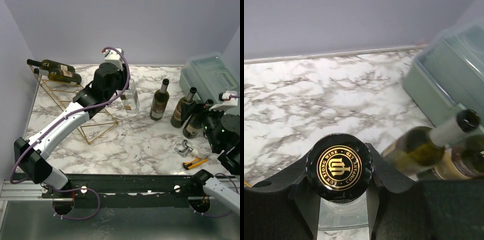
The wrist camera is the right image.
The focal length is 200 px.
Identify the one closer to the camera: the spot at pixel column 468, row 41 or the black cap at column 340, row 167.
The closer one is the black cap at column 340, row 167.

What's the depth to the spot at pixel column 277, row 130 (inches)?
18.2 in, roughly.

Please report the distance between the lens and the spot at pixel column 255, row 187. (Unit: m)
The spot at pixel column 255, row 187 sits about 0.033 m away.

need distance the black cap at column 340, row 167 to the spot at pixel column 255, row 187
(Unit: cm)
Around 5.5 cm, point to point.

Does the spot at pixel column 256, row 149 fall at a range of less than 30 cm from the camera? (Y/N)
N.

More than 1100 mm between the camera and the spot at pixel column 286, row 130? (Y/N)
N.

